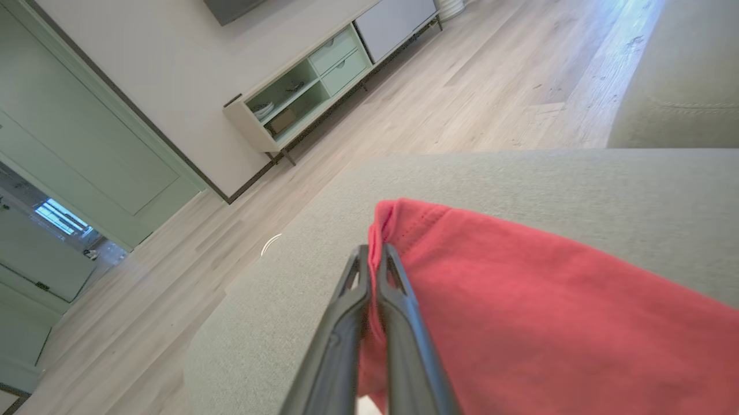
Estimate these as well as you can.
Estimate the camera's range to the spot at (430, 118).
~55.0 inches

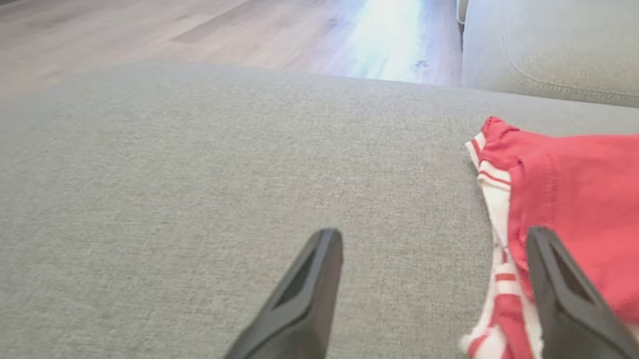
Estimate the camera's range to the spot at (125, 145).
~12.6 inches

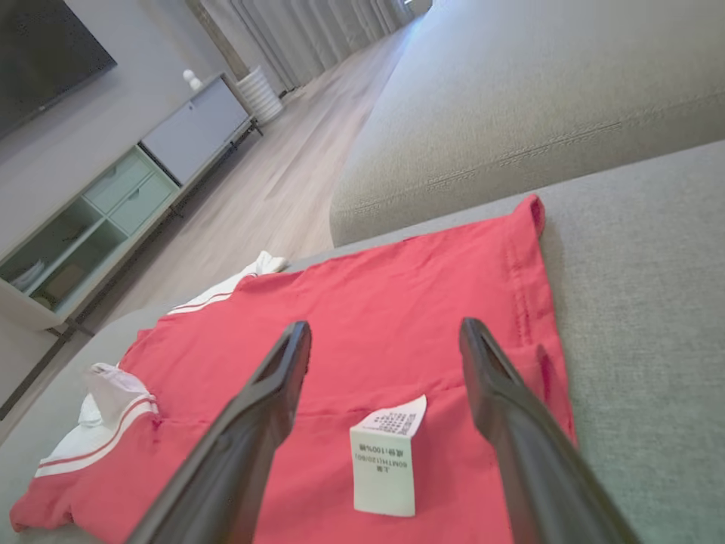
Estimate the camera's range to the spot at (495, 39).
~21.6 inches

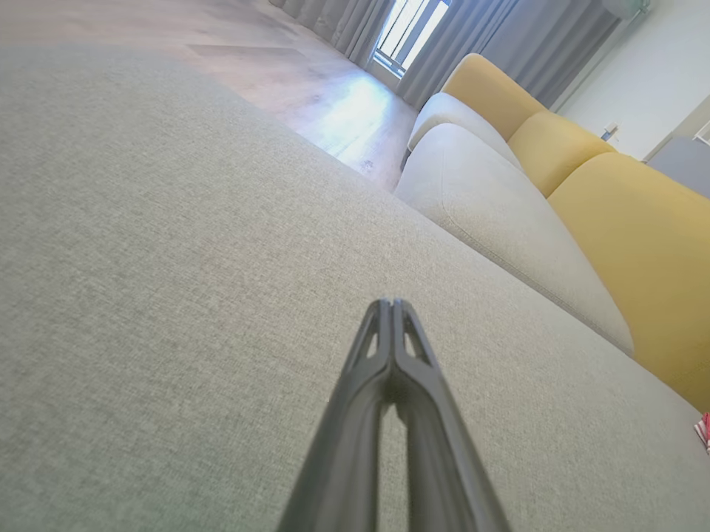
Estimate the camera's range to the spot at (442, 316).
~10.8 inches

